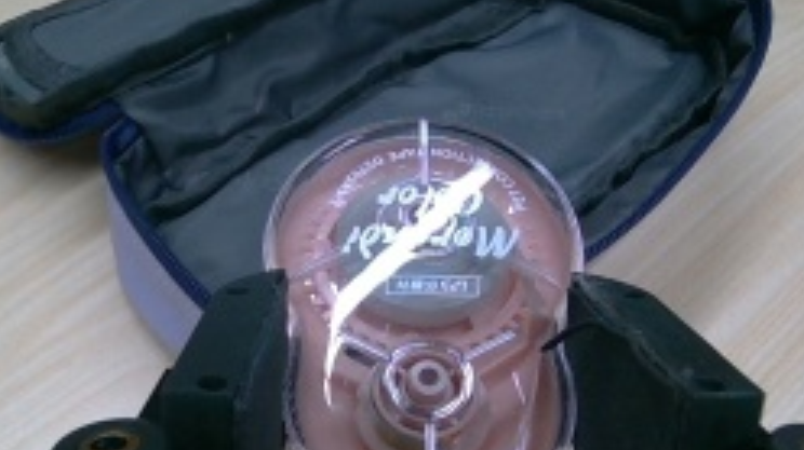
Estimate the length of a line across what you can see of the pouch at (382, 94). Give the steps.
Physical size ≈ 20.8 cm
Edge pixels: (105, 155), (770, 10)
Size in pixels = sqrt((770 - 105)^2 + (155 - 10)^2) = 681 px
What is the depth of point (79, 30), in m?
0.253
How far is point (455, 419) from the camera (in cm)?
9.1
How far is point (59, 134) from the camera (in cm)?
21.7
